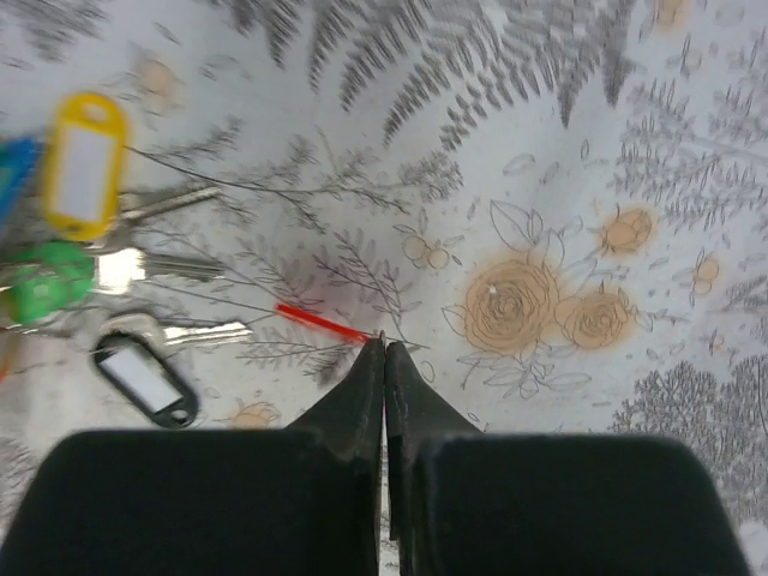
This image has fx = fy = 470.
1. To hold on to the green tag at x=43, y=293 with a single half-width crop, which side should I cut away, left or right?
Right.
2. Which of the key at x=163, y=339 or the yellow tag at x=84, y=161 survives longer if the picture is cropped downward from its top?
The key.
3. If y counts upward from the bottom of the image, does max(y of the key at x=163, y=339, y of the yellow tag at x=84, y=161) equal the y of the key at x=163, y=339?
No.
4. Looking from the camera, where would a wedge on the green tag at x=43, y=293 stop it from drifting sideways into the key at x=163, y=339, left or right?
Right.
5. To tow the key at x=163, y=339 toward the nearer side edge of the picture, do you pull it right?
No.
